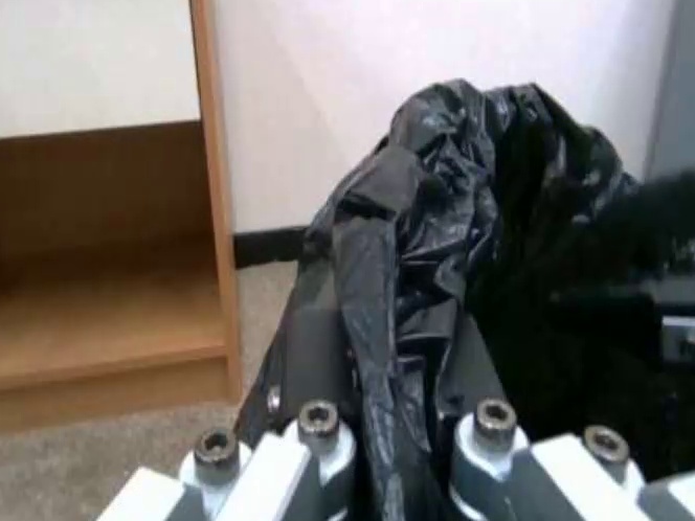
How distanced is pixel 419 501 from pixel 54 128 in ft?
1.744

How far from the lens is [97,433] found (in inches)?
23.80

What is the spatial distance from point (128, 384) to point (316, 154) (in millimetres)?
444

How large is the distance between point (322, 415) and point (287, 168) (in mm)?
830

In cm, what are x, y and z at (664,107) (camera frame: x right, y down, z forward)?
(59.5, -21.5, 99.5)

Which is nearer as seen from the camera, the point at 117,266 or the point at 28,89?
the point at 28,89

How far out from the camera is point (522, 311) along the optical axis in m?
0.213

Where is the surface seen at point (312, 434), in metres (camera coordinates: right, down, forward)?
(-0.006, 0.023, 0.088)

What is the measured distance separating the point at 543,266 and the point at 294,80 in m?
0.711

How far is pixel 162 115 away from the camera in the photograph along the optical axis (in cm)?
52.3

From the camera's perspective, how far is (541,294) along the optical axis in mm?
213

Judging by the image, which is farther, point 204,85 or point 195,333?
point 195,333

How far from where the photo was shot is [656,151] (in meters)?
1.021

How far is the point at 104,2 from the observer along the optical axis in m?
0.483

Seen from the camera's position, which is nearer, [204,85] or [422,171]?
[422,171]

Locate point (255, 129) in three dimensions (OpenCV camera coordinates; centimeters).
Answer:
(-15.6, -16.7, 87.3)

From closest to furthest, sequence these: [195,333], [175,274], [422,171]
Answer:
[422,171], [195,333], [175,274]

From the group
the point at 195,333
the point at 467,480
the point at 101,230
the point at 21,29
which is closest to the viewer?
the point at 467,480

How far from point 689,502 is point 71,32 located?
54.9 cm

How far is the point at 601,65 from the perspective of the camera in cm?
97.2

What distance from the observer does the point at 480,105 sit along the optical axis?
17.6cm

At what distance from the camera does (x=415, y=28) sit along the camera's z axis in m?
0.880

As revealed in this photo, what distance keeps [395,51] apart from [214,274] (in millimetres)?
416
